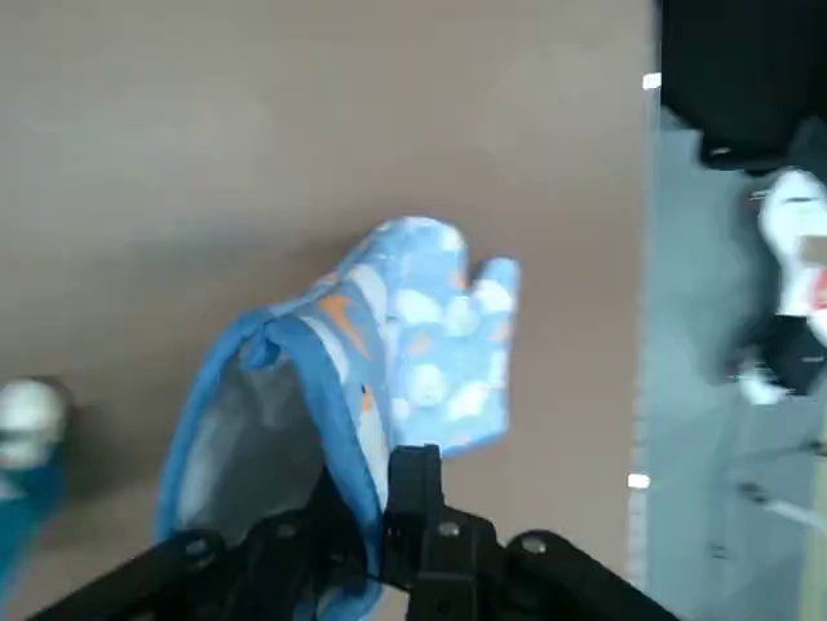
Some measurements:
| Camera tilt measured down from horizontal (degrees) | 64 |
